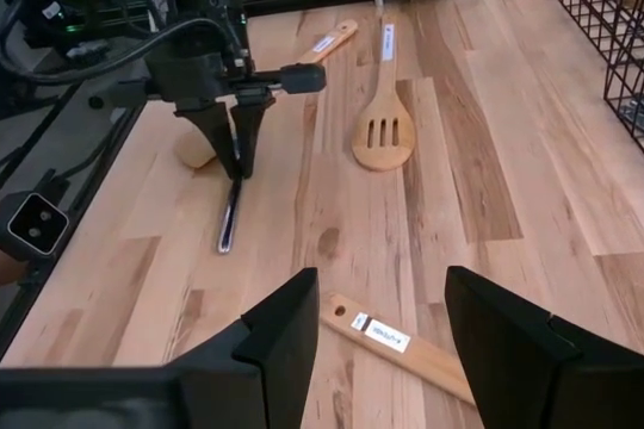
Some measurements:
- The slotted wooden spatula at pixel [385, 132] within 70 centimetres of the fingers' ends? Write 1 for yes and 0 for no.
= 1
